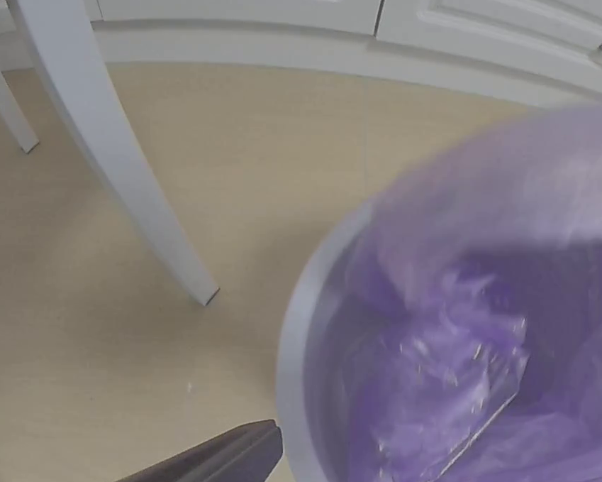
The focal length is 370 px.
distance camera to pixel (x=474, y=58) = 0.49 m
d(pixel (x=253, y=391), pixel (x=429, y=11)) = 0.51 m
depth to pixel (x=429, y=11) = 0.44 m
